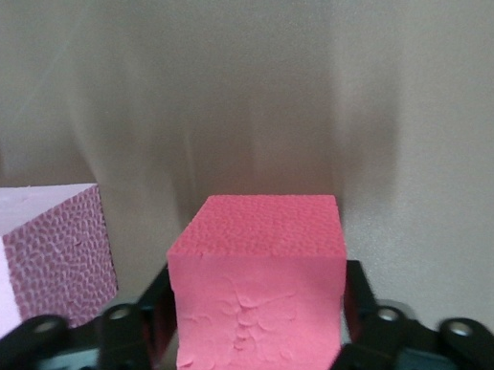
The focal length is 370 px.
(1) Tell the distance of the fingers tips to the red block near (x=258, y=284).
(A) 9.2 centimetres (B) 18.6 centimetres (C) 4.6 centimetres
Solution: (C) 4.6 centimetres
